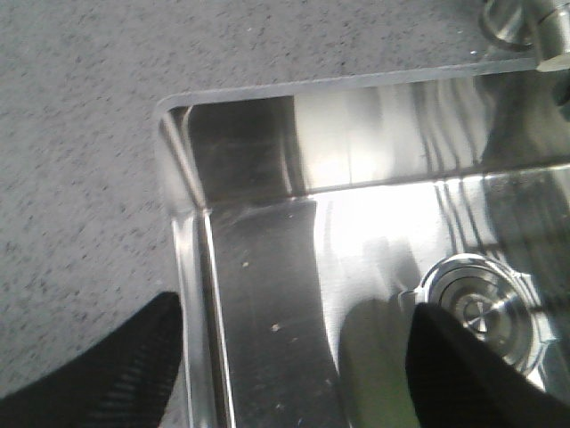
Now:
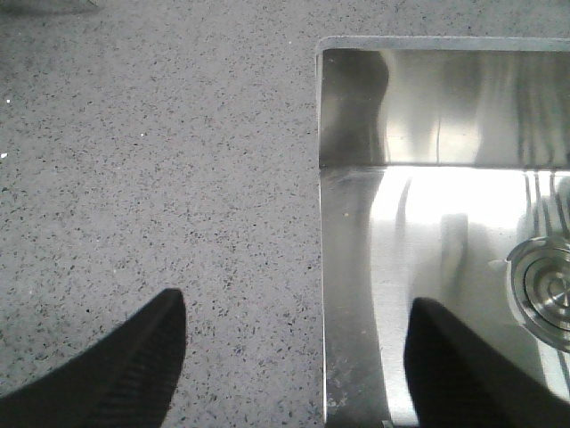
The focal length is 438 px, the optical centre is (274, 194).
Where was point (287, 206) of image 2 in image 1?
hidden
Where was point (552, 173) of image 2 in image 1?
[460, 180]
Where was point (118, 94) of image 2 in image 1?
out of view
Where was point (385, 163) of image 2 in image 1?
[284, 195]
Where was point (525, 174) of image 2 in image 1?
[436, 185]
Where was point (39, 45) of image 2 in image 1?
out of view
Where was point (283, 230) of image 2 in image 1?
hidden
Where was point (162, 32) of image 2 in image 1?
out of view
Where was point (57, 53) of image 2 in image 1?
out of view
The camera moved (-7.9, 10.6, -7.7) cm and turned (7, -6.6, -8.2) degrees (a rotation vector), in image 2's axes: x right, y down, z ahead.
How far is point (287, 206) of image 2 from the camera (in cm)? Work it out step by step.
In image 1: hidden, so can't triangulate
Depth by eye ~ 31.3 cm
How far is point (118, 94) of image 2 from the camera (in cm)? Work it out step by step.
In image 1: out of view, so can't triangulate
Depth by eye ~ 36.8 cm
